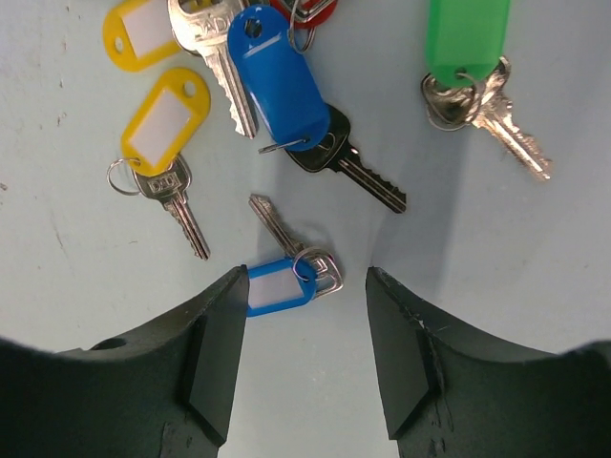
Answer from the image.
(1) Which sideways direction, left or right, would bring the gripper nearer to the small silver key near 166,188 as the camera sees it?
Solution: left
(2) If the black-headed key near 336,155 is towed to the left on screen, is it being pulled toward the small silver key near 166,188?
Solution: yes
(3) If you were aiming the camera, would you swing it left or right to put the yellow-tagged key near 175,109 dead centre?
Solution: left
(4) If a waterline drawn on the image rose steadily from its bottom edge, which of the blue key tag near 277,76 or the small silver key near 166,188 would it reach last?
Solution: the blue key tag
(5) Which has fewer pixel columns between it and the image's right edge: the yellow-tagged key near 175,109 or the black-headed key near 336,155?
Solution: the black-headed key
